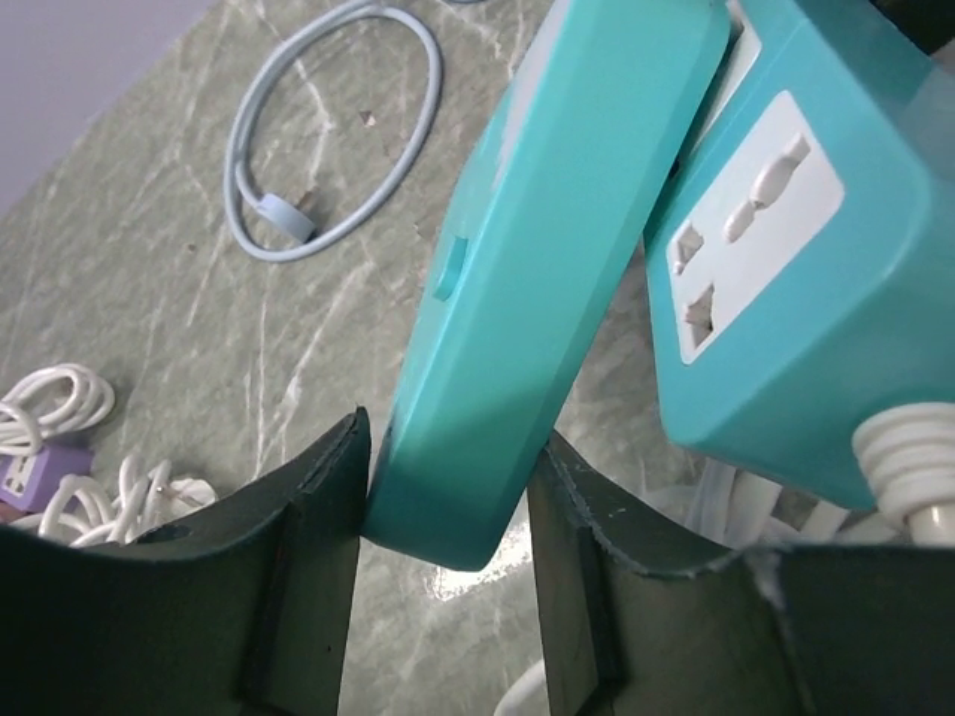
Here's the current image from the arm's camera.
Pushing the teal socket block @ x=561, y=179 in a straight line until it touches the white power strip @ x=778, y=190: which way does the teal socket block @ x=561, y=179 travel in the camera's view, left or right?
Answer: Right.
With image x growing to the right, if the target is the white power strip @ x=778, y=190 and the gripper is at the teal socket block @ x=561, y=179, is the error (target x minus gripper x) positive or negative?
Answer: Positive.
